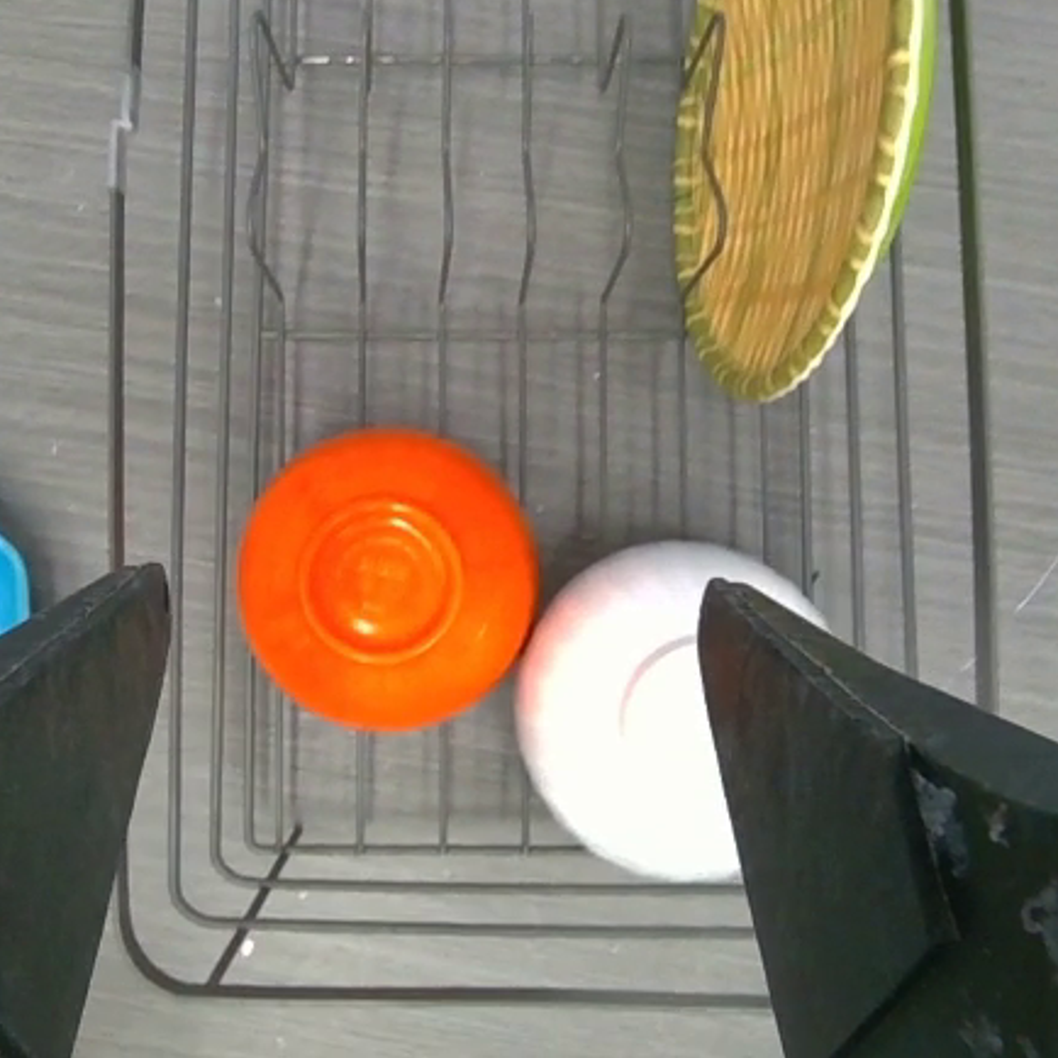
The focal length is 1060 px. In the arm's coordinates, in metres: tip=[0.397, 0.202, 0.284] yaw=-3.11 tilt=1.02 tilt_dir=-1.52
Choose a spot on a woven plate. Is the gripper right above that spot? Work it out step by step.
Woven plate: at (800, 137)
Where the gripper would land: (455, 613)
Offset right in the image: about 0.101 m
Offset up in the image: about 0.140 m
Image right, in the arm's axes = (cos(yaw), sin(yaw)) = (cos(-3.11), sin(-3.11)) = (-1.000, -0.032)
Image up, in the arm's axes = (-sin(yaw), cos(yaw)) = (0.032, -1.000)
Move = offset right * image right + offset up * image up = 0.101 * (-1.000, -0.032) + 0.140 * (0.032, -1.000) = (-0.097, -0.143) m
New position = tip + move = (0.397, 0.202) + (-0.097, -0.143) = (0.300, 0.059) m
Length of the move = sqrt((-0.097)^2 + (-0.143)^2) = 0.173 m
Lined up (within 0.02 m)? 0.173 >= 0.02, so no
